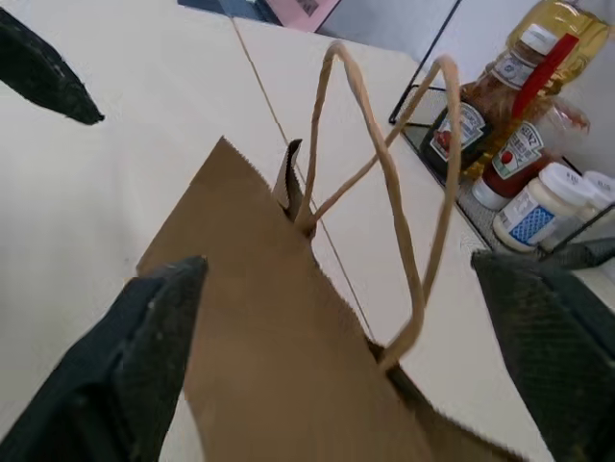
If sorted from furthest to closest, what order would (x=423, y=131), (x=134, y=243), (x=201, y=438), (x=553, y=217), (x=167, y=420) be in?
1. (x=423, y=131)
2. (x=553, y=217)
3. (x=134, y=243)
4. (x=201, y=438)
5. (x=167, y=420)

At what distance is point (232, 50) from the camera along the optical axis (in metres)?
0.550

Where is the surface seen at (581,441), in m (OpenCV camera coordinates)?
(0.048, 0.037, 0.065)

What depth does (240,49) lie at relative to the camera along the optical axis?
561 millimetres

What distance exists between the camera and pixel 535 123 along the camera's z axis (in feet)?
1.463

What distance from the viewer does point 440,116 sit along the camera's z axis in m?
0.507

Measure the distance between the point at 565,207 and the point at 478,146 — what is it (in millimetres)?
123

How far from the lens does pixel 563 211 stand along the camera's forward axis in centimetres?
41.3

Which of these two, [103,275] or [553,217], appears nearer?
[103,275]

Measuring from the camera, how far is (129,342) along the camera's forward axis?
63 millimetres

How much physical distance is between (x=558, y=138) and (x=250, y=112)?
35.9cm

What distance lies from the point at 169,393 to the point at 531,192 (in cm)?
46.2

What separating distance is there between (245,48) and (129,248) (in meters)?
0.406

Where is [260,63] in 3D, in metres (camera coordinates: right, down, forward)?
(-0.061, -0.244, 0.553)

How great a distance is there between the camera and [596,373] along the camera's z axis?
6.2 centimetres

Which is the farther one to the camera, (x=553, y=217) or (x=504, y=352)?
(x=553, y=217)

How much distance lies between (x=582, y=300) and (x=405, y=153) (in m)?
0.487

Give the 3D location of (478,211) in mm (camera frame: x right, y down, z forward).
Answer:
(231, -25, 498)

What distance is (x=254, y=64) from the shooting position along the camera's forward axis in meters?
0.543

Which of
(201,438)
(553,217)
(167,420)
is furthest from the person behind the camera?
(553,217)

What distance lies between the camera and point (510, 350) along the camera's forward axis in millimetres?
85
